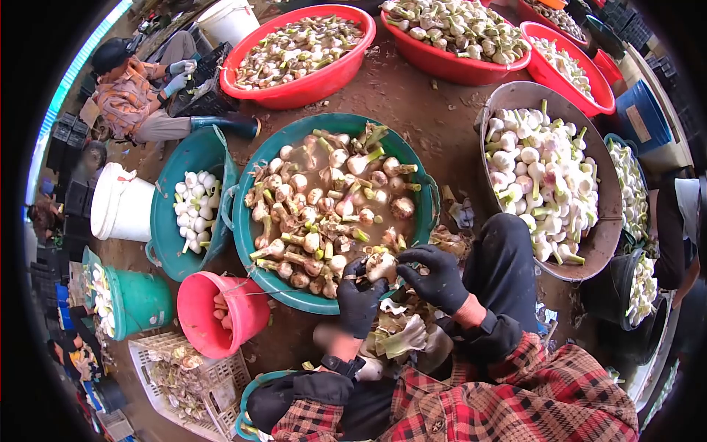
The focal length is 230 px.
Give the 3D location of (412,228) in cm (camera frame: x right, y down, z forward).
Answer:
(11.1, 0.1, 57.4)

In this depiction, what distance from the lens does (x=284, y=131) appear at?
1.986 ft

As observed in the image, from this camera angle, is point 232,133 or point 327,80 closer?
point 327,80

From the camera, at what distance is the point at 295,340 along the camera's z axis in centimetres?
68.7

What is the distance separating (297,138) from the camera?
0.629 m

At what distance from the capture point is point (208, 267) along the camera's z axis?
2.510 feet

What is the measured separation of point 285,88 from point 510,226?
2.451 feet

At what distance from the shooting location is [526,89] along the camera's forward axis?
1.750ft

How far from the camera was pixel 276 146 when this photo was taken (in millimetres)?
621

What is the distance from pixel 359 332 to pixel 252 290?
1.364 ft

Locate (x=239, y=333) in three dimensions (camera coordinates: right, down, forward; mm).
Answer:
(-339, 275, 477)

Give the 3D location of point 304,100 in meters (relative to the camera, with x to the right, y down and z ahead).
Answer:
(-0.244, -0.483, 0.737)

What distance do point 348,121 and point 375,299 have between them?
49.5 centimetres

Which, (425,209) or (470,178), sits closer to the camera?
(425,209)

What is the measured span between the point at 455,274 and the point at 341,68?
73.5 cm

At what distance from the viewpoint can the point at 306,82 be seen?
614mm

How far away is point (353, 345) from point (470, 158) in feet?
2.329

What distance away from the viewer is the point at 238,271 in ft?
2.589

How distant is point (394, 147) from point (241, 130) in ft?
2.004

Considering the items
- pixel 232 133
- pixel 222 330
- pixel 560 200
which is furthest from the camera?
pixel 232 133

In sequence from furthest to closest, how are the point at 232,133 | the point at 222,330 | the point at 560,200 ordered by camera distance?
the point at 232,133 → the point at 222,330 → the point at 560,200

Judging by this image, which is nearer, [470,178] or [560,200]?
[560,200]

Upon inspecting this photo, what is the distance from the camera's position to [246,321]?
0.521 meters
